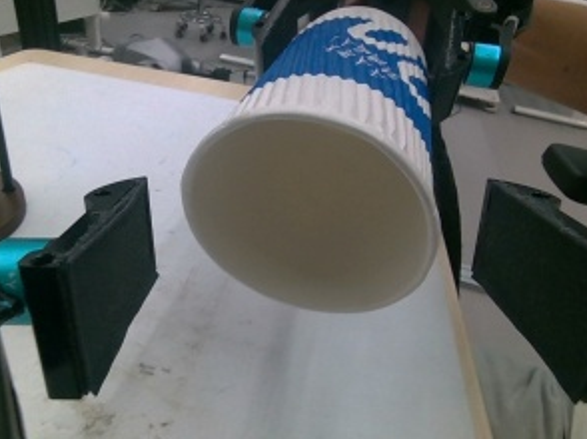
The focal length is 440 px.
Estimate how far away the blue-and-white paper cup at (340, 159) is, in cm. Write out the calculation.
Actual span ≈ 5.9 cm
Endpoints: (184, 172), (427, 153)
Span in the image = sqrt((427 - 184)^2 + (172 - 153)^2) = 244 px
Distance from the camera = focal length * actual span / span in the image = 440 * 5.9 / 244 = 10.6 cm
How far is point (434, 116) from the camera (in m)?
0.152
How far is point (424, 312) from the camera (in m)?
0.272
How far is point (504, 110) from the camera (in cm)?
279.9
